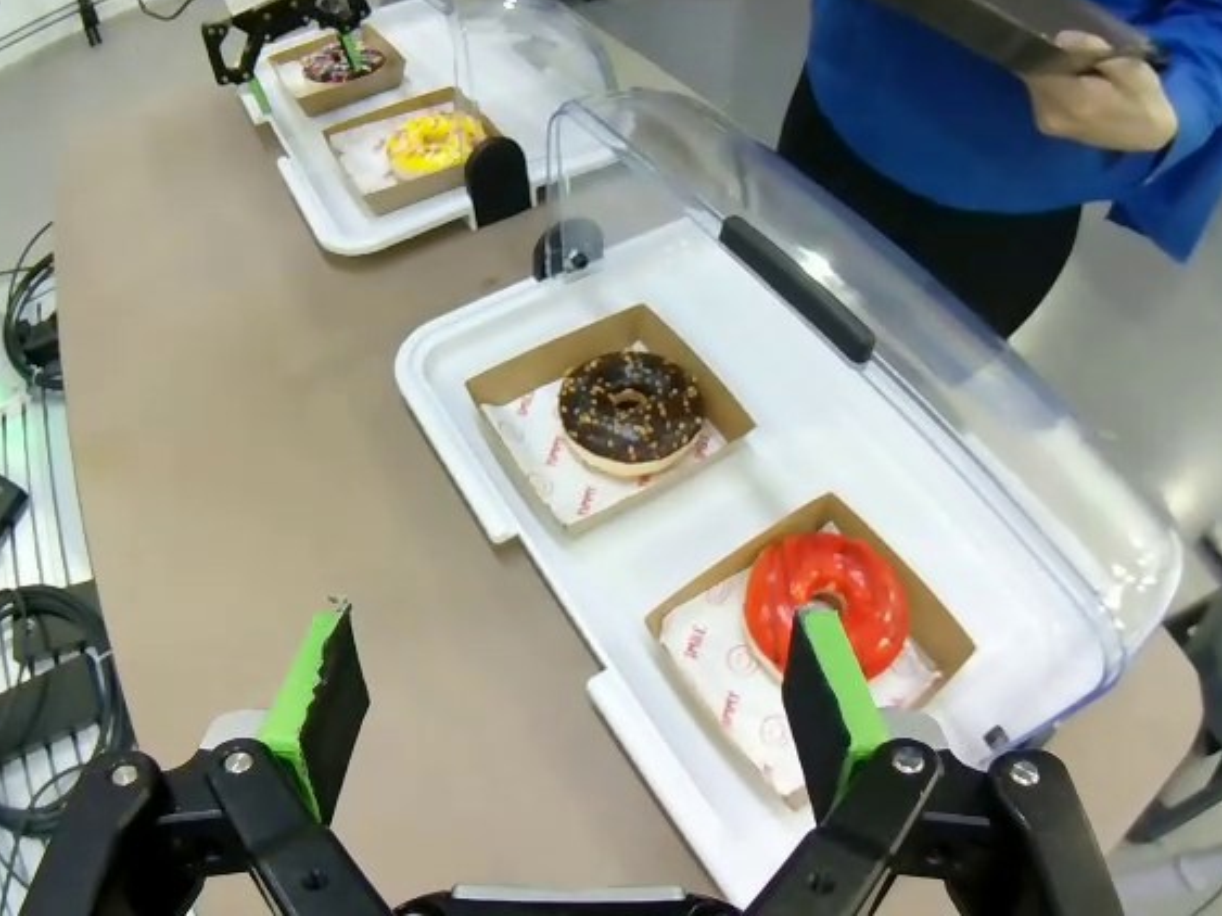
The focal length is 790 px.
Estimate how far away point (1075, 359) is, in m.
1.726
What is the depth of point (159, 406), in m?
0.551
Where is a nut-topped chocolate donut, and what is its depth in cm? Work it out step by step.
Pixel: (630, 404)
Endpoints: (562, 427), (703, 399)
Size in pixels = √((703 − 562)² + (427 − 399)²) = 144 px
Physical size ≈ 9.2 cm
Depth = focal length × physical size / size in pixels = 790 × 9.2 / 144 = 50.5 cm
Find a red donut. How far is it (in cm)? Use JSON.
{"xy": [838, 569], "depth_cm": 41.0}
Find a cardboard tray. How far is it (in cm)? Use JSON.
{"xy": [317, 100], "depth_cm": 76.4}
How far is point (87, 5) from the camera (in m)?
3.096
